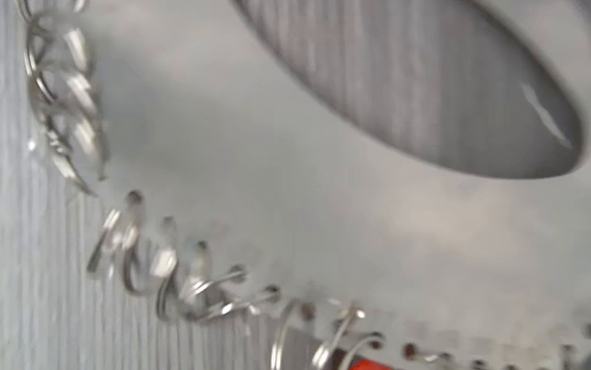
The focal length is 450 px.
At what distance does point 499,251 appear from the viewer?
127 millimetres

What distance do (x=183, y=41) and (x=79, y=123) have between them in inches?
1.29

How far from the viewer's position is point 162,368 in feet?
0.397

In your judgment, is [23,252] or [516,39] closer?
[23,252]

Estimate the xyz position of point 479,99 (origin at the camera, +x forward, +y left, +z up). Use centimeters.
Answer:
(13.7, -5.5, 2.4)

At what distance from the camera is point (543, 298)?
5.01 inches

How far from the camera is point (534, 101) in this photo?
14.1 cm

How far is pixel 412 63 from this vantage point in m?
0.134

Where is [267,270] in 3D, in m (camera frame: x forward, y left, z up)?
(0.116, 0.007, -0.021)

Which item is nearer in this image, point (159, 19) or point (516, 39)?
point (159, 19)

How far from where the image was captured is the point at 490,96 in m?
0.138

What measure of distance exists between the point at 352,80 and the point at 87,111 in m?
0.072

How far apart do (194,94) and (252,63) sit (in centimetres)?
1.8

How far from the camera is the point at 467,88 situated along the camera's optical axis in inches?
5.38

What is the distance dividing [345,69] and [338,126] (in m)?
0.017

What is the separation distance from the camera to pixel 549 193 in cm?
13.3

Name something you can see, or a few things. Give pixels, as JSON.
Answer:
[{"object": "keyring", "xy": [229, 144]}]
